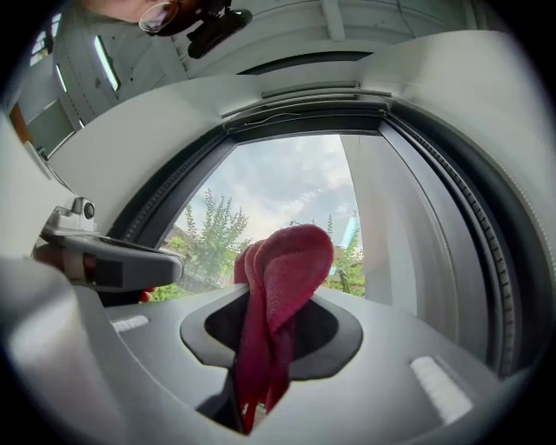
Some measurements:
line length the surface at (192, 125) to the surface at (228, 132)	16.8 cm
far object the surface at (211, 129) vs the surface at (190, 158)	the surface at (211, 129)
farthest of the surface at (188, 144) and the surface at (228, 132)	the surface at (228, 132)
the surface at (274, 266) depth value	8.0 cm
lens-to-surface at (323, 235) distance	7.7 cm
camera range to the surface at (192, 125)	38.2 cm
